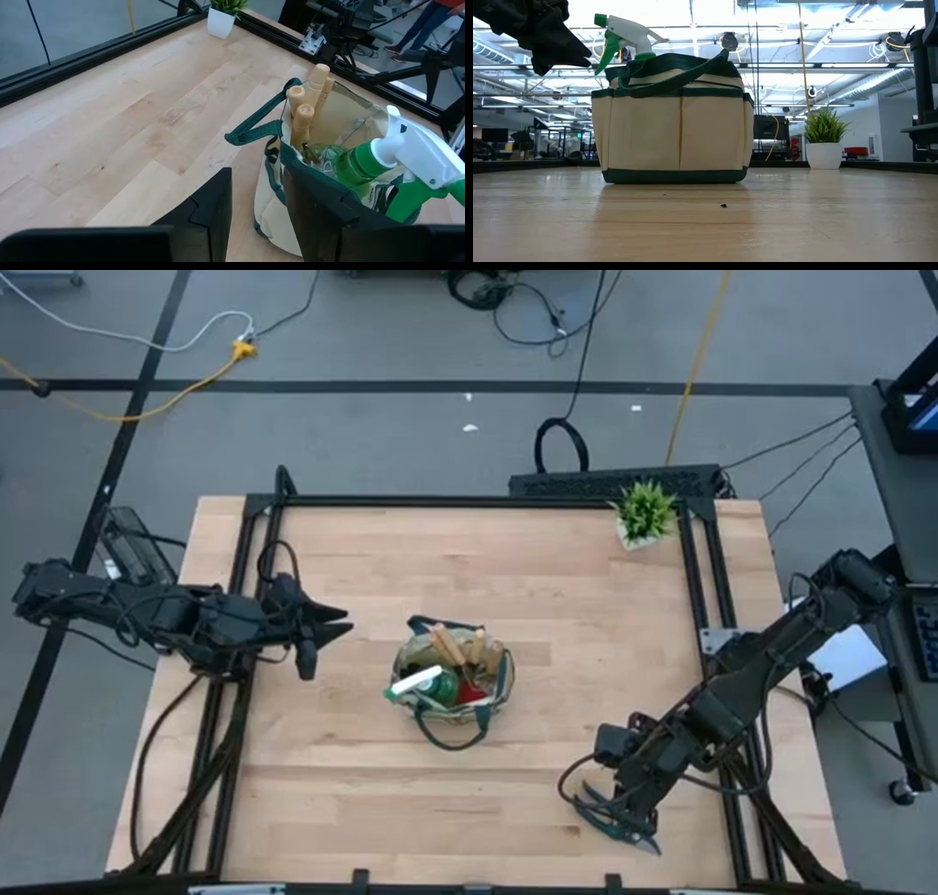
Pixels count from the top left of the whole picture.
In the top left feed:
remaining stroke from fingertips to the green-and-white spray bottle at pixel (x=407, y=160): 0.062 metres
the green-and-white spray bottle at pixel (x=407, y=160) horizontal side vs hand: Right
